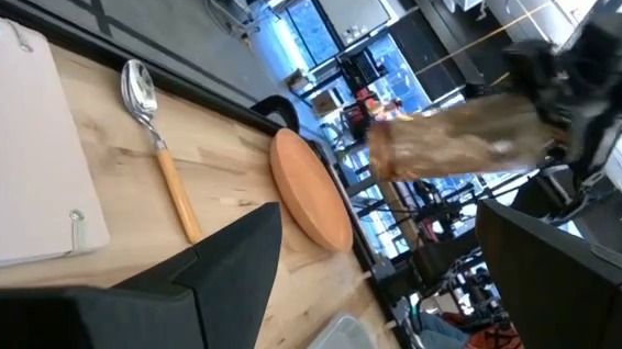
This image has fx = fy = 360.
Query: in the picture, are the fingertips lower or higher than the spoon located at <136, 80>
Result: lower
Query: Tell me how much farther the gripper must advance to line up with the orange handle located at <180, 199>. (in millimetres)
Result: 202
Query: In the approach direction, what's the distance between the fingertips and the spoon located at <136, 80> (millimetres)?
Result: 251
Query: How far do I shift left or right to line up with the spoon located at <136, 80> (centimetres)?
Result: left by 21.5
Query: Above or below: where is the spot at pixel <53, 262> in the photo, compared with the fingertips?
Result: below
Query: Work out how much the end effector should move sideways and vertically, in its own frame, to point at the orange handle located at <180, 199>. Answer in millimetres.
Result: left by 167, down by 98
